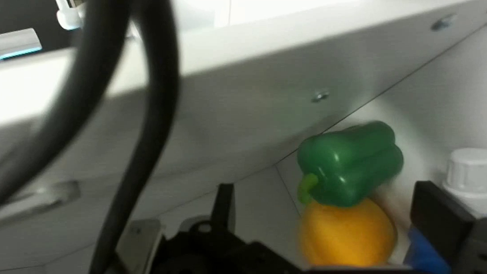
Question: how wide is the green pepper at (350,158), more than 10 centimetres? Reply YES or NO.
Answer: NO

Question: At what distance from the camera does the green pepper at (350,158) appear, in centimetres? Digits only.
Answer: 18

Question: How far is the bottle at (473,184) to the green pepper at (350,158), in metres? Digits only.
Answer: 0.06

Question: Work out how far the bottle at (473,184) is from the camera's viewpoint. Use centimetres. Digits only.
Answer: 15

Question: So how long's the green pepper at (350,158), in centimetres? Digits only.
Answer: 6

